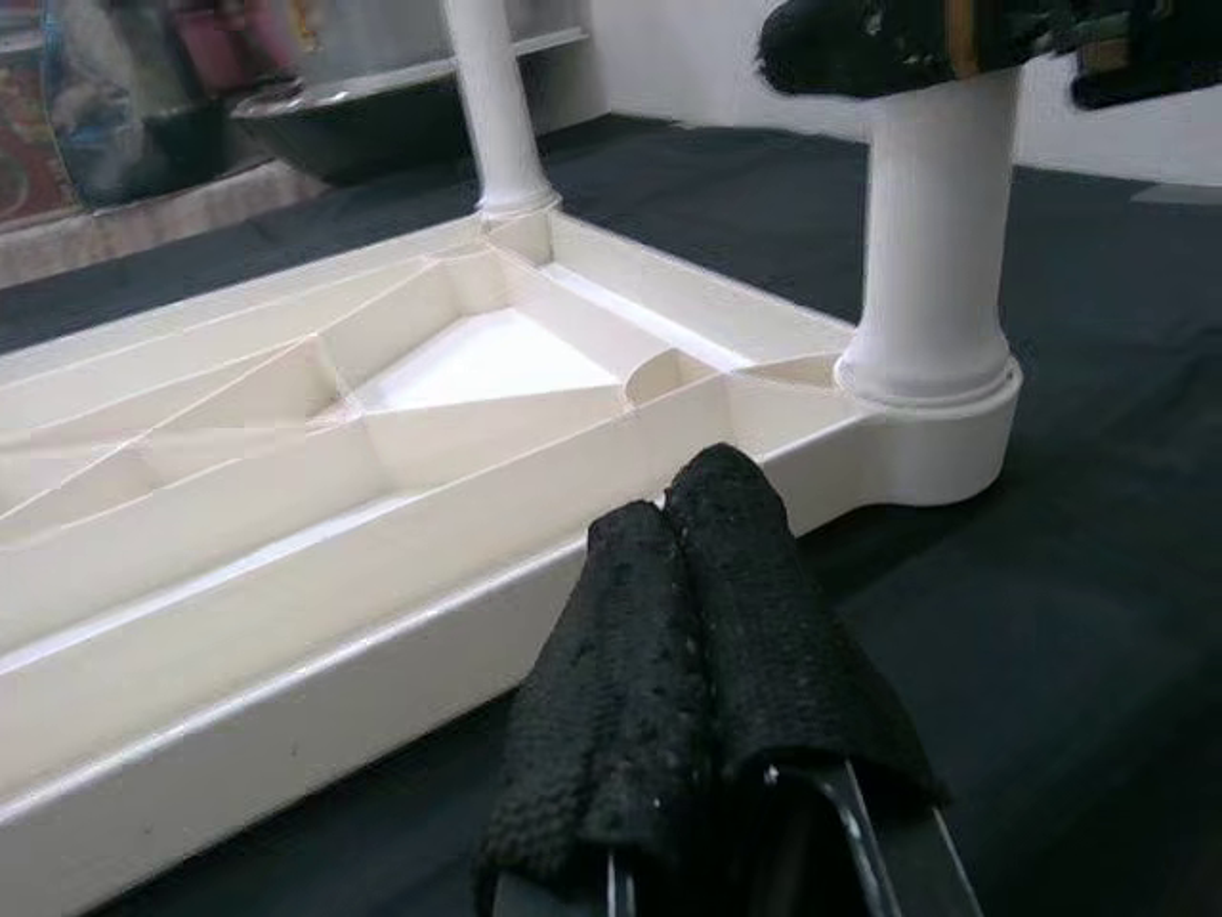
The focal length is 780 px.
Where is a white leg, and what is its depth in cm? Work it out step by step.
Location: (516, 186)
Opposite edges: (465, 112), (524, 95)
Span in the image = √((524 − 465)² + (112 − 95)²) = 61 px
Real span ≈ 3.9 cm
Distance = focal length × real span ÷ span in the image = 780 × 3.9 ÷ 61 = 49.9 cm
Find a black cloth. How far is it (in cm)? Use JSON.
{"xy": [1041, 621], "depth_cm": 21.7}
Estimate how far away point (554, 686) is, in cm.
6.3
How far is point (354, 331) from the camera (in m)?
0.401
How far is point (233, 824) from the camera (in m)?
0.194
